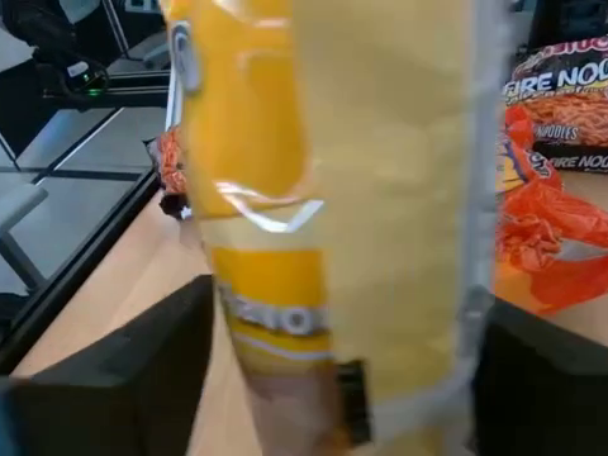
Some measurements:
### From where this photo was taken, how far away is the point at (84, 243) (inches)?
12.8 inches

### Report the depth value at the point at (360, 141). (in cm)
5.7 centimeters

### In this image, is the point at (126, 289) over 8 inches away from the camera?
Yes

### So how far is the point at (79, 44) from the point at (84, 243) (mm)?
365 millimeters

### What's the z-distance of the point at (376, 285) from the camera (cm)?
6.4 centimeters

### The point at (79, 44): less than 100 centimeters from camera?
Yes

